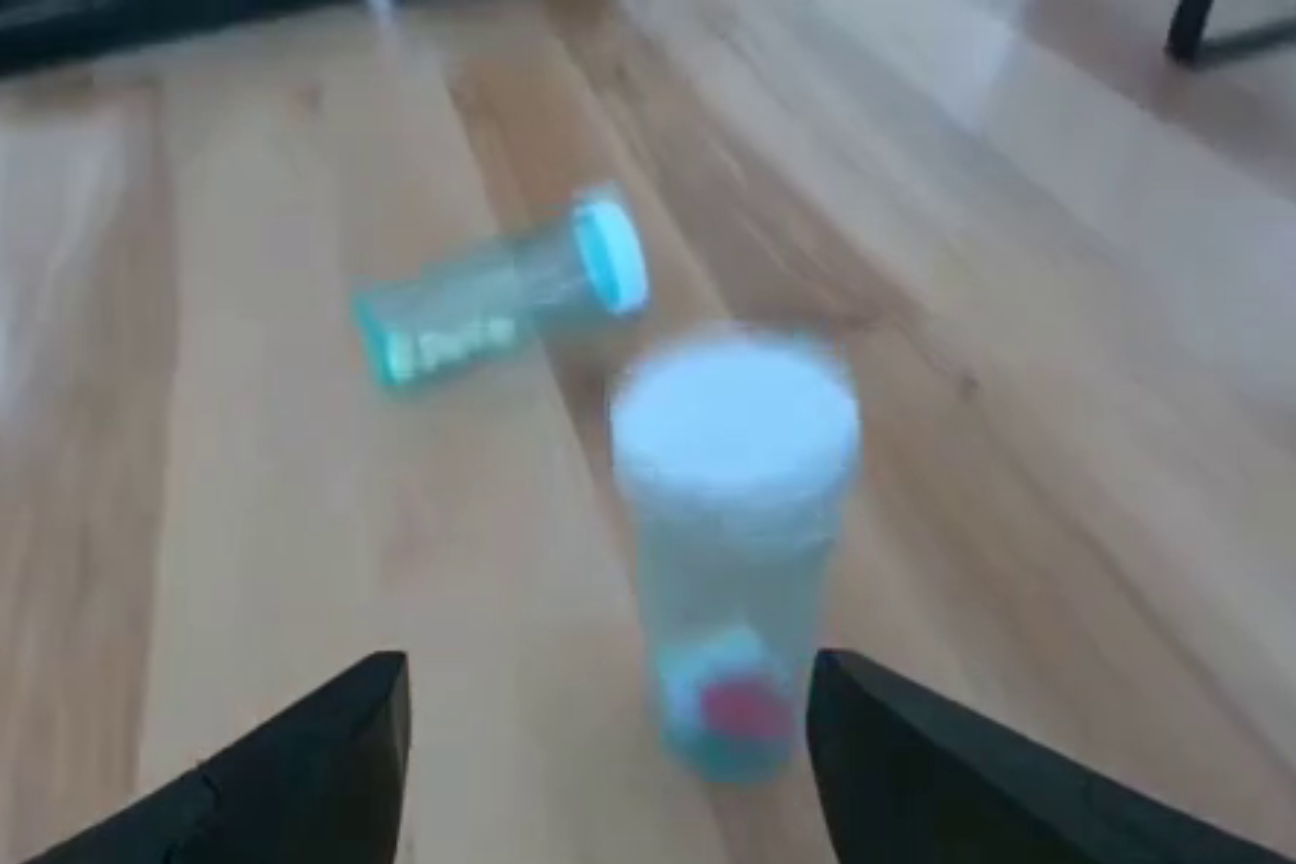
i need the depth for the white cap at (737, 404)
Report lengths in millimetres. Somewhere near 108 millimetres.
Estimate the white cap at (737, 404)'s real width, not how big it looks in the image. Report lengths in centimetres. 2.7 centimetres wide.
